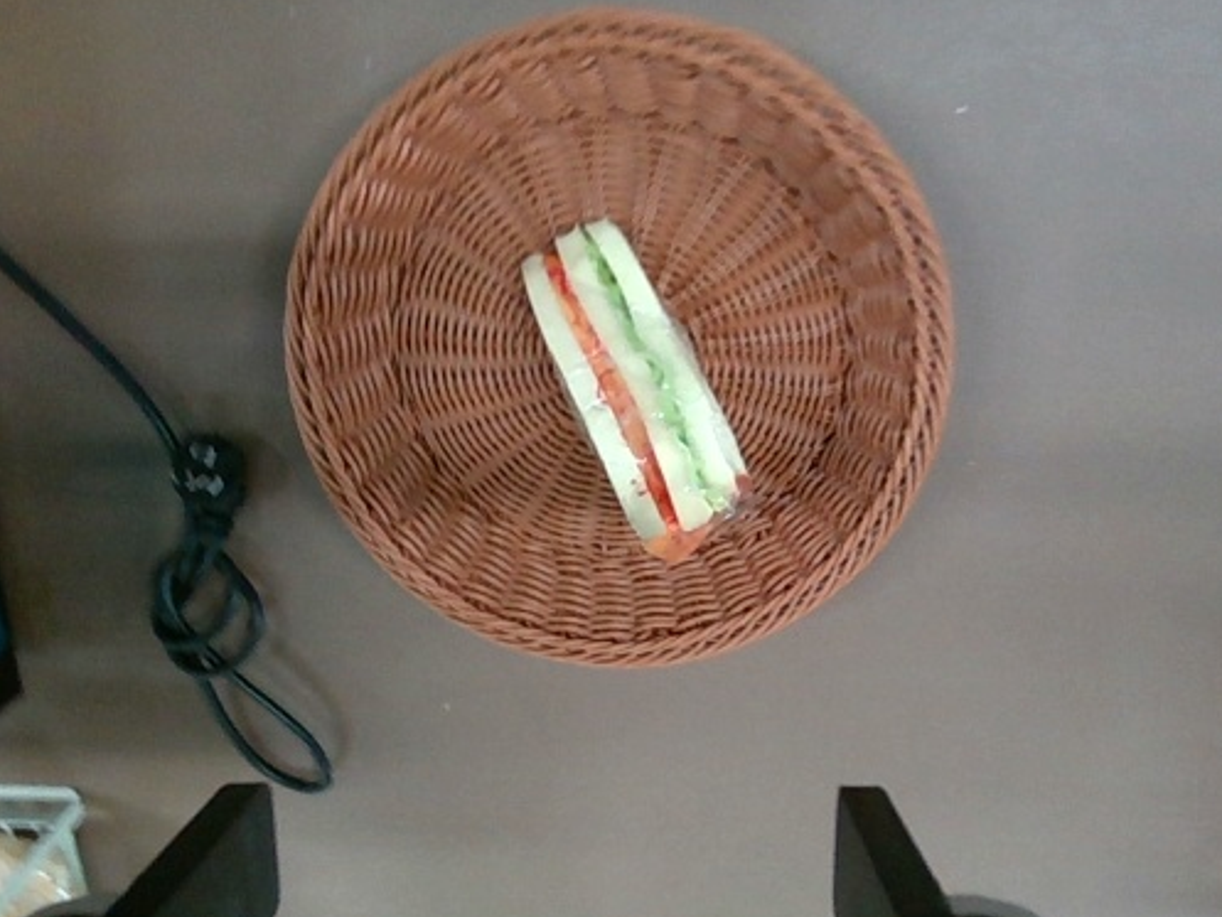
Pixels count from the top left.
Grasp planning: width of the basket at (394, 333)? I need it in cm.
Answer: 29.0
What depth does the camera see the basket at (394, 333) at? I need it in cm.
Answer: 46.2
If I drew a straight line from the sandwich at (633, 387) to the basket at (394, 333), how long would it be? I need it in cm.
Answer: 14.3
Depth reading at the sandwich at (633, 387)? I need it in cm.
Answer: 38.6
